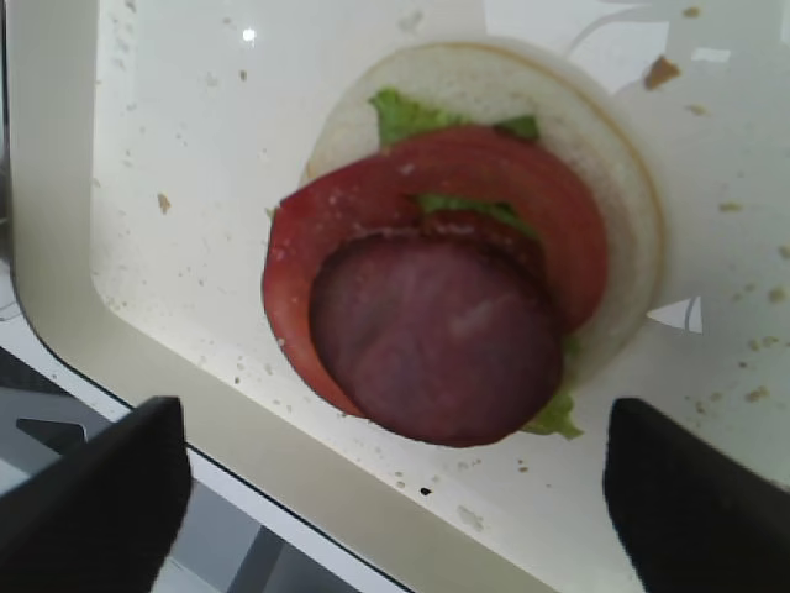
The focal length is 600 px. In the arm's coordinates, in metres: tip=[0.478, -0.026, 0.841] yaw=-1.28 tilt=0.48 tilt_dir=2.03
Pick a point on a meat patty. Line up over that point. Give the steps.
Meat patty: at (437, 336)
Where the gripper would land: (441, 385)
Gap right in the picture ≈ -0.002 m
Gap up in the picture ≈ 0.011 m
Picture right, in the arm's axes = (cos(yaw), sin(yaw)) = (cos(-1.28), sin(-1.28)) = (0.287, -0.958)
Picture up, in the arm's axes = (-sin(yaw), cos(yaw)) = (0.958, 0.287)
Move = gap right × picture right + gap up × picture up = -0.002 × (0.287, -0.958) + 0.011 × (0.958, 0.287) = (0.010, 0.005) m
Target = tip + move = (0.478, -0.026) + (0.010, 0.005) = (0.488, -0.021) m
Distance to move = √(0.010² + 0.005²) = 0.011 m
Lined up already (within 0.02 m)? 0.011 < 0.02, so yes
